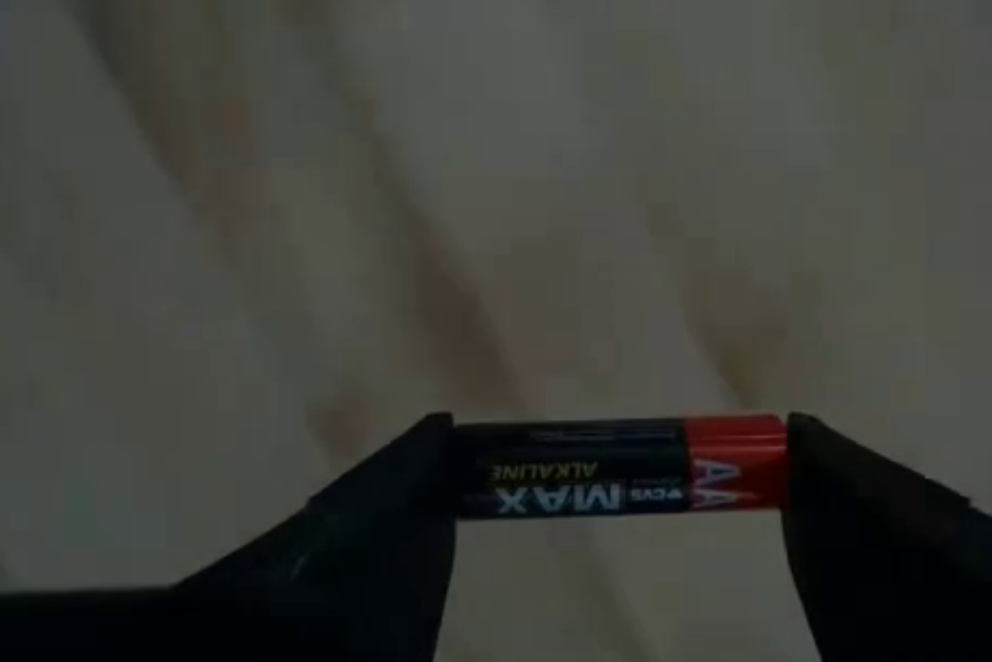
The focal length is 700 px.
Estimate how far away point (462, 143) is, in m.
0.160
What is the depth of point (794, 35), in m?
0.151
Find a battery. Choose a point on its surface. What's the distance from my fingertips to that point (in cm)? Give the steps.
Where the fingertips would meet: at (620, 437), depth ≈ 10.9 cm
Battery: at (667, 464), depth ≈ 9.5 cm
Ahead = object depth - fingertip depth = 9.5 - 10.9 = -1.4 cm
Right of the fingertips ≈ 0.5 cm
Down from the fingertips ≈ 0.1 cm
Straight-line distance = √(ahead² + right² + down²) = √((-1.4)² + 0.5² + 0.1²) = 1.5 cm
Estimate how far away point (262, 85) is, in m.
0.161
